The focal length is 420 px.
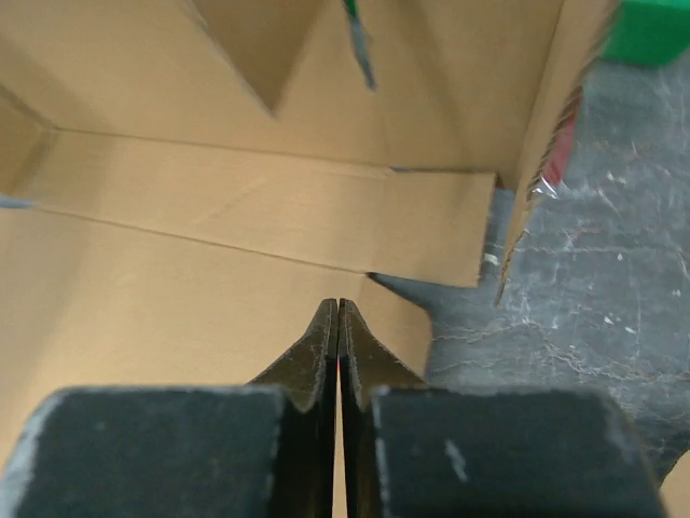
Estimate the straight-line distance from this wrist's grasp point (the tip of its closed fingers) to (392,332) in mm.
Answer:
90

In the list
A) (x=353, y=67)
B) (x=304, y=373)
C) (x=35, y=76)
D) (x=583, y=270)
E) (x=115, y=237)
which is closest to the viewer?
(x=304, y=373)

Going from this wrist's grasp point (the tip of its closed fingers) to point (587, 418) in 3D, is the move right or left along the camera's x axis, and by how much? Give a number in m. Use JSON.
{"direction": "right", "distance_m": 0.021}

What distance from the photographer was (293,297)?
0.245 meters

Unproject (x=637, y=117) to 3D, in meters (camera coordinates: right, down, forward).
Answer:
(0.156, -0.075, 0.220)

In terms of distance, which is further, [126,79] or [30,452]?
[126,79]

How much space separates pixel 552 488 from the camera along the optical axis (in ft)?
0.097

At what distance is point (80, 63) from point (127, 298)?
137 millimetres

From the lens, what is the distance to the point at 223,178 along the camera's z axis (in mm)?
267

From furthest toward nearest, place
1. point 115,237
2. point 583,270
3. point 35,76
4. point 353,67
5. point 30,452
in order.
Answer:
point 115,237 → point 35,76 → point 583,270 → point 353,67 → point 30,452

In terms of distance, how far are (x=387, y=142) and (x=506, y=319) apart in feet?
0.369

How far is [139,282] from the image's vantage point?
0.880 ft

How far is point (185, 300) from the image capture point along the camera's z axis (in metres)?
0.259

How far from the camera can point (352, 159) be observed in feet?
0.810

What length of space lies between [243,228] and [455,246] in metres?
0.127

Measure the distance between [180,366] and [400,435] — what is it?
0.817 ft

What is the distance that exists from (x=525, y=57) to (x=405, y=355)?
0.491 ft

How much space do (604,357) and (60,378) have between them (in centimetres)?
32.1

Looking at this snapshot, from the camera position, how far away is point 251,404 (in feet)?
0.110

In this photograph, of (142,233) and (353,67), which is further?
(142,233)

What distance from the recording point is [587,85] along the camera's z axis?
228 millimetres

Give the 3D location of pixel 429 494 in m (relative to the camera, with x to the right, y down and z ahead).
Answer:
(0.006, 0.016, 0.029)

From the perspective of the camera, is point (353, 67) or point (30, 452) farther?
point (353, 67)

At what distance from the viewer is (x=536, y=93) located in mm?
164

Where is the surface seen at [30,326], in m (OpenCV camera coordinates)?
(-0.211, 0.045, 0.281)

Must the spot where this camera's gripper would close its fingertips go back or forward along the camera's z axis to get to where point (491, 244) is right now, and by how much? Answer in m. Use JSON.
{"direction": "forward", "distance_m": 0.079}

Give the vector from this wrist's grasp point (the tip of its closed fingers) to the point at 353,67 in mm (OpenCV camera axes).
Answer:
(6, -99, 26)
